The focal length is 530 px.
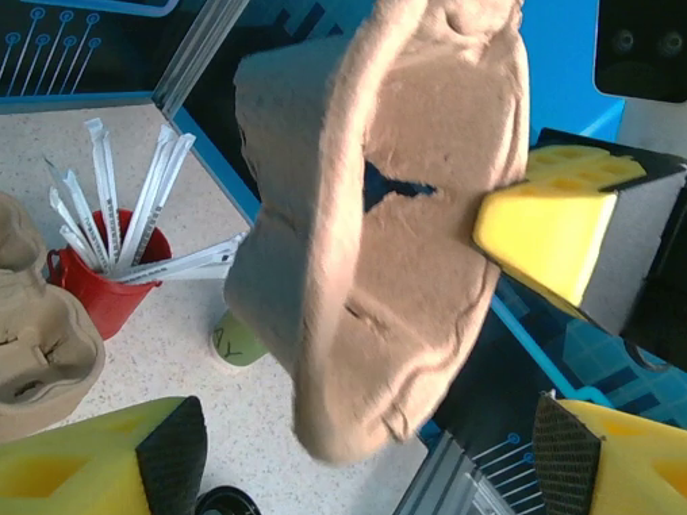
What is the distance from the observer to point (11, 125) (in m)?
0.663

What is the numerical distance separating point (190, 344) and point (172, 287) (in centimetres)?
8.1

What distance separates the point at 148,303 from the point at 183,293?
0.171 feet

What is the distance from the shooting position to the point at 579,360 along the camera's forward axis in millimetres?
712

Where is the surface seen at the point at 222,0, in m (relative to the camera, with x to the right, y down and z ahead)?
(-0.185, -0.392, 0.788)

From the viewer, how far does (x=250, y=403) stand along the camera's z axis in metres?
0.652

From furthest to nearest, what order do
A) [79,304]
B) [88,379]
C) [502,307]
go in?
[502,307], [79,304], [88,379]

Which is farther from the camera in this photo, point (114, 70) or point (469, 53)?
point (114, 70)

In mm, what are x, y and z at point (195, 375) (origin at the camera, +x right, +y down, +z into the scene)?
(-172, 136, 626)

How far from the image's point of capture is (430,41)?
126 mm

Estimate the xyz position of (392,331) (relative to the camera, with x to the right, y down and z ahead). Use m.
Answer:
(0.014, 0.021, 0.148)

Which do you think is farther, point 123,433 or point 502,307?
point 502,307

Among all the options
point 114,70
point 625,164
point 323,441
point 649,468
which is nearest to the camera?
point 649,468

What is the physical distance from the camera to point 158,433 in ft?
0.253

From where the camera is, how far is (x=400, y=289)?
15.6 centimetres

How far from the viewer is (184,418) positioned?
0.282 ft

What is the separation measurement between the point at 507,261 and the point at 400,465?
0.660m

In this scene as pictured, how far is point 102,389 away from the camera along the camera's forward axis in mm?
549

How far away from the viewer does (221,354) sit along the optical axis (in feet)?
2.121

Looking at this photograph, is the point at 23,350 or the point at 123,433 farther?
the point at 23,350

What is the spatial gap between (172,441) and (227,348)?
0.571 metres

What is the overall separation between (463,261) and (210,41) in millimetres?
797

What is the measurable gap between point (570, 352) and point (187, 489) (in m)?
0.717
